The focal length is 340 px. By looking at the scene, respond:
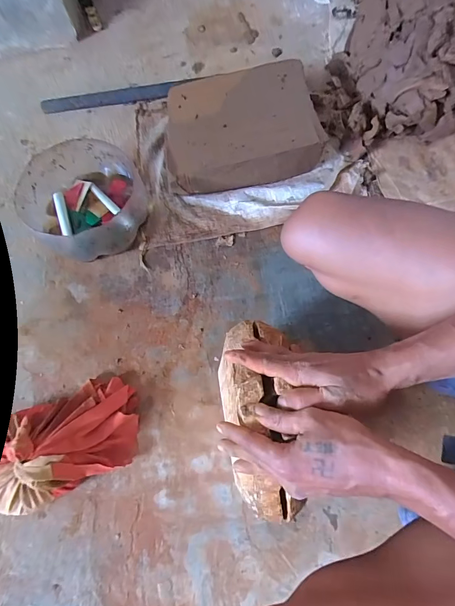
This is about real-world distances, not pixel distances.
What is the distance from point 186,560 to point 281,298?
1.586ft

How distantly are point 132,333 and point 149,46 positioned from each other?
867 millimetres

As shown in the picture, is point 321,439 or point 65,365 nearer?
point 321,439

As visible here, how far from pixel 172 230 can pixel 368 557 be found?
639mm

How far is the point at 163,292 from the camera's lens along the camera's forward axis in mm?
708

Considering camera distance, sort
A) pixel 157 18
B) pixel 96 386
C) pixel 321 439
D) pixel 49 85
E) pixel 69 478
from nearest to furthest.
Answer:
1. pixel 321 439
2. pixel 69 478
3. pixel 96 386
4. pixel 49 85
5. pixel 157 18

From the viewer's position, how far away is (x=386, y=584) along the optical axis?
0.311m

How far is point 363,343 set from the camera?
2.124 ft

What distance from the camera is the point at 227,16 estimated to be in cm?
101.2

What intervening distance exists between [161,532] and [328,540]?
27.1cm

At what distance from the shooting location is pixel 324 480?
0.296 m

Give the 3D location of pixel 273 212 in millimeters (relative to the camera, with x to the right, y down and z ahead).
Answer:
(101, -199, 739)

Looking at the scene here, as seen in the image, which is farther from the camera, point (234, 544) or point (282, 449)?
point (234, 544)

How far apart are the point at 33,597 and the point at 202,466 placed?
0.319 metres

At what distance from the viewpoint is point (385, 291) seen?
40.9 cm

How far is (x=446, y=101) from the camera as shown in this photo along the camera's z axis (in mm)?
688

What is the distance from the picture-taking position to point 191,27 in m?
1.003

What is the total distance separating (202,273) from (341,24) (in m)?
0.837

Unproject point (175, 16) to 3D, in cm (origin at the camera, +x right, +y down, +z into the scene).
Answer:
(-17.6, -96.5, 113.0)

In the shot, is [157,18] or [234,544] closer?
[234,544]

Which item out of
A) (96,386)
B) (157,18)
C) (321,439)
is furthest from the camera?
(157,18)

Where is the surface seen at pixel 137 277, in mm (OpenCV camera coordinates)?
(-193, -54, 723)

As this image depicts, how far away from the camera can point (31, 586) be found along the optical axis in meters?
0.532
